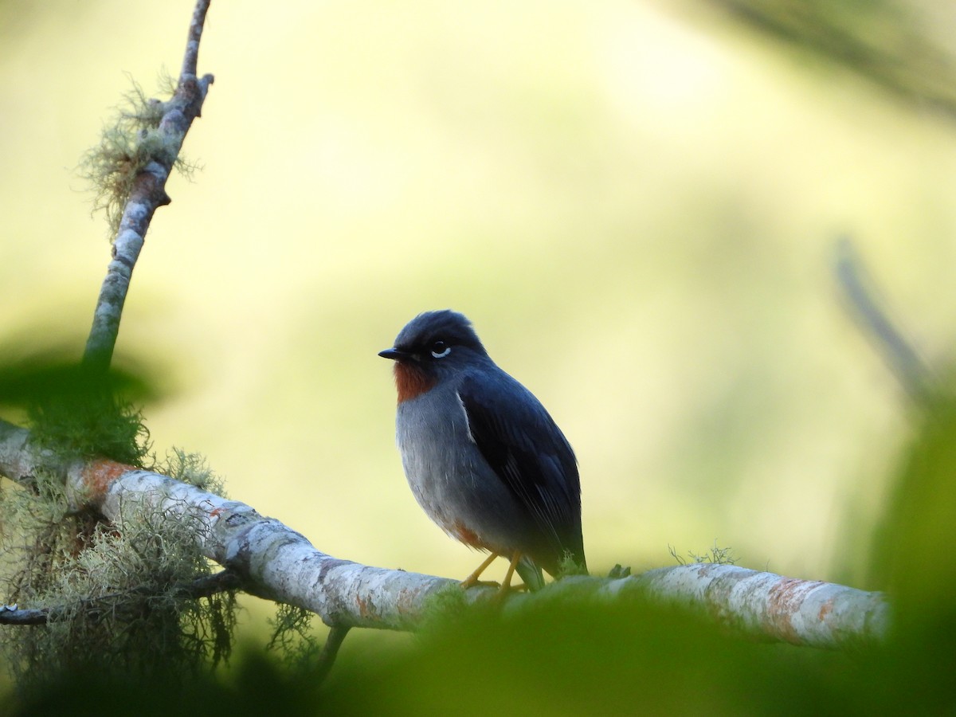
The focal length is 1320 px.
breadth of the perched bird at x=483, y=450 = 72 mm
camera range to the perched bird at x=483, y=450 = 609 mm
